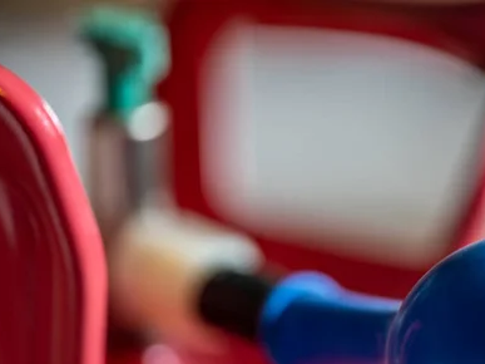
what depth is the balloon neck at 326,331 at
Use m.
0.346 m
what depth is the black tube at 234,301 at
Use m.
0.388 m
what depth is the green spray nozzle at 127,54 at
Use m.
0.403 m
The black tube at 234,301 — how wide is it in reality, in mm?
18 mm
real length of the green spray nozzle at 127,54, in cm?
2.9 cm
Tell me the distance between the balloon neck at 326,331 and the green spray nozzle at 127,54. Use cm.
11.1 cm
